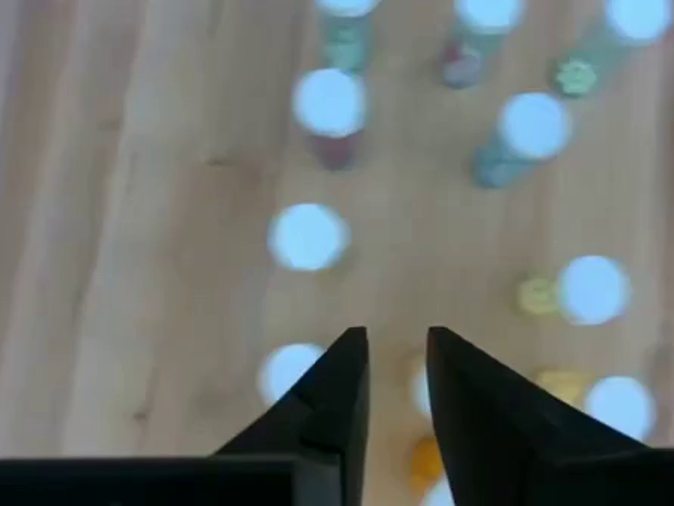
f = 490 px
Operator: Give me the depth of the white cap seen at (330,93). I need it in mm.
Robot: approximately 194 mm
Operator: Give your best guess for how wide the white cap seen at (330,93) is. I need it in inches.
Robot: approximately 1.1 in
